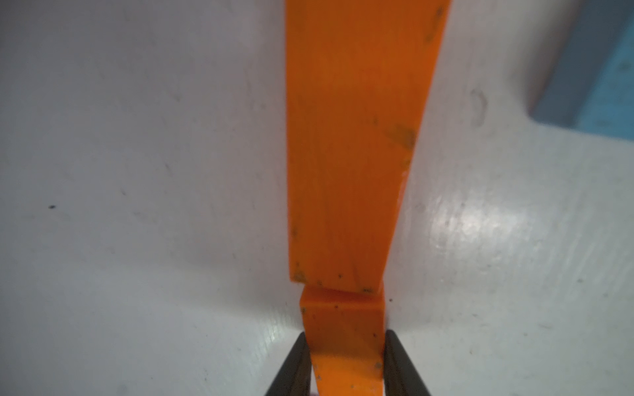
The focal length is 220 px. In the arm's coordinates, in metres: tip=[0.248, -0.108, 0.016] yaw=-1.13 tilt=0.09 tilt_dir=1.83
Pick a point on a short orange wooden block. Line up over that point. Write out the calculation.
Short orange wooden block: pixel (342, 345)
Going straight down, the gripper lands at: (336, 337)
Offset right in the picture ~ 0.004 m
Offset up in the picture ~ 0.013 m (as if seen from straight overhead; perspective puts the point's pixel below the landing spot)
Picture right, in the arm's axes = (cos(yaw), sin(yaw)) = (cos(-1.13), sin(-1.13)) = (0.427, -0.904)
Picture up, in the arm's axes = (-sin(yaw), cos(yaw)) = (0.904, 0.427)
Move = offset right * picture right + offset up * picture up = 0.004 * (0.427, -0.904) + 0.013 * (0.904, 0.427) = (0.013, 0.002) m
Target = tip + move = (0.248, -0.108) + (0.013, 0.002) = (0.261, -0.106) m
Distance to move = sqrt(0.013**2 + 0.002**2) = 0.013 m
Lined up before the move (within 0.02 m)? 0.013 < 0.02, so yes
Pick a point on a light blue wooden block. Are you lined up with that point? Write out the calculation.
Light blue wooden block: pixel (600, 68)
Going straight down, the gripper lands at: (336, 337)
Offset right in the picture ~ 0.051 m
Offset up in the picture ~ 0.092 m
Picture right, in the arm's axes = (cos(yaw), sin(yaw)) = (cos(-1.13), sin(-1.13)) = (0.427, -0.904)
Picture up, in the arm's axes = (-sin(yaw), cos(yaw)) = (0.904, 0.427)
Move = offset right * picture right + offset up * picture up = 0.051 * (0.427, -0.904) + 0.092 * (0.904, 0.427) = (0.105, -0.007) m
Target = tip + move = (0.248, -0.108) + (0.105, -0.007) = (0.353, -0.115) m
Distance to move = sqrt(0.105**2 + (-0.007)**2) = 0.105 m
Lined up (within 0.02 m)? 0.105 >= 0.02, so no
